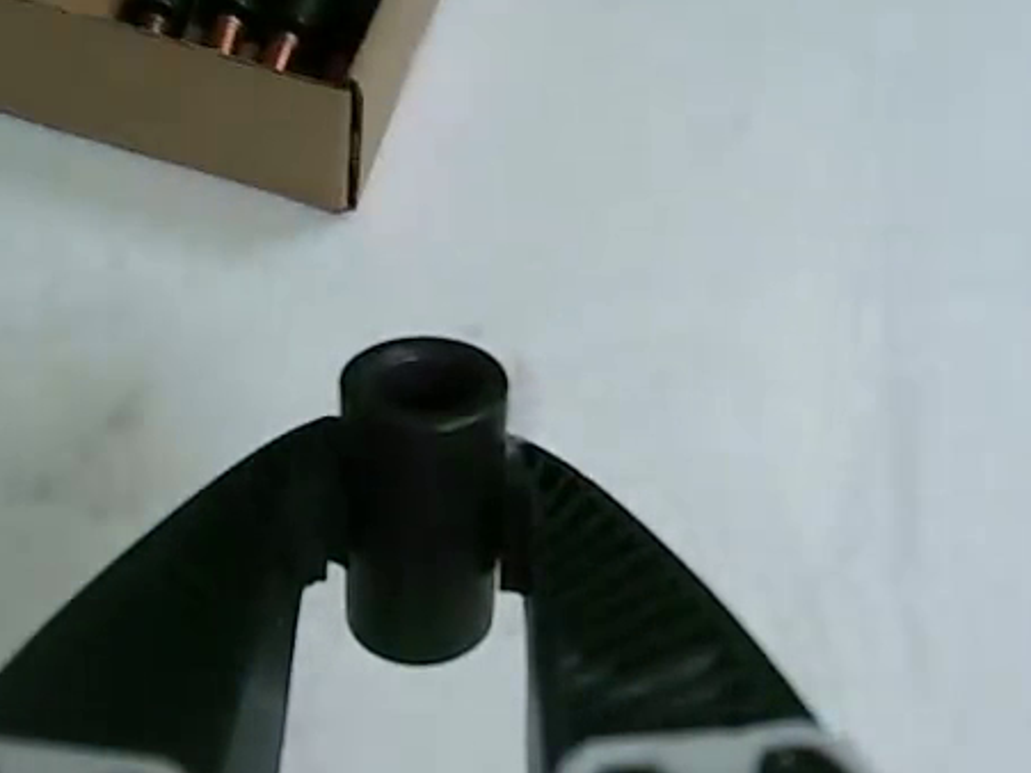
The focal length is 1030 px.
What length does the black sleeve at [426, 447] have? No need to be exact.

The longest side of the black sleeve at [426, 447] is approximately 4 centimeters.

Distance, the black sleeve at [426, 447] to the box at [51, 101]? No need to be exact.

Measured point to point, the black sleeve at [426, 447] and the box at [51, 101] are 22 centimeters apart.

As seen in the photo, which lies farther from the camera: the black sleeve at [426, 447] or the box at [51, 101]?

In terms of distance to the camera, between the black sleeve at [426, 447] and the box at [51, 101] the larger belongs to the box.

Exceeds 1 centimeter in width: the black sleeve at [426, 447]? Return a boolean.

True

